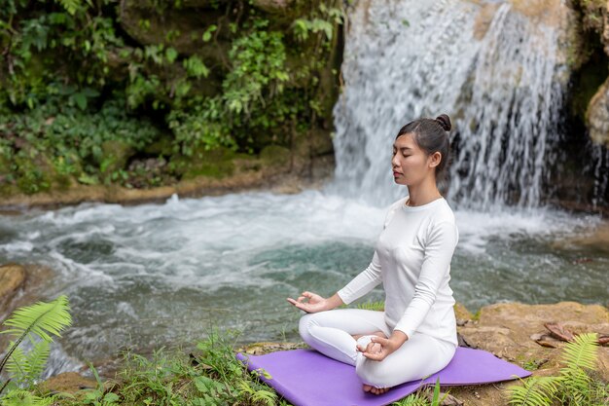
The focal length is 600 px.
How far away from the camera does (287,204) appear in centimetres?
913

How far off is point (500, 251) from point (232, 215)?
144 inches

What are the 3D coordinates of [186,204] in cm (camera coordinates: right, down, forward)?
(-179, 3, 902)

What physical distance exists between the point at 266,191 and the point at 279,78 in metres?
1.87

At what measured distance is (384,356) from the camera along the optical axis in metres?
2.74

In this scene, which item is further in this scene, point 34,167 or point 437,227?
point 34,167

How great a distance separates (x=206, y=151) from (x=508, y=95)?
4.79 meters

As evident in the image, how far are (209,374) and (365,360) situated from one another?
0.91m

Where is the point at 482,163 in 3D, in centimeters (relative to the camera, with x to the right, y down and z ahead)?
(276, -62, 927)

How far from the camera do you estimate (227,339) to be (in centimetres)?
464

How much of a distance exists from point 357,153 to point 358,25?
7.02 ft

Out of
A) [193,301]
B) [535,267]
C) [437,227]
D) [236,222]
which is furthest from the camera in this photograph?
[236,222]

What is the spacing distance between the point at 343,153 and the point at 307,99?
1093 mm

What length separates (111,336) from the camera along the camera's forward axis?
4.92 meters

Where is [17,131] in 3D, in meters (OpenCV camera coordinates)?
(-4.43, -1.09, 9.18)

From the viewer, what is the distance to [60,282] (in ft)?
20.0

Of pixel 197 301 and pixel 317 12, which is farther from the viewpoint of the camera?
pixel 317 12

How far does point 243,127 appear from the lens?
392 inches

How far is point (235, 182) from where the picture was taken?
978cm

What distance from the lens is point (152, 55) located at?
9.09 metres

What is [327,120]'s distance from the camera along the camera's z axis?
10.2 m

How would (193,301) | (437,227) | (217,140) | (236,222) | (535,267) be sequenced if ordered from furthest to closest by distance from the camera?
(217,140)
(236,222)
(535,267)
(193,301)
(437,227)

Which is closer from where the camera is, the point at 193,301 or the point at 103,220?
the point at 193,301
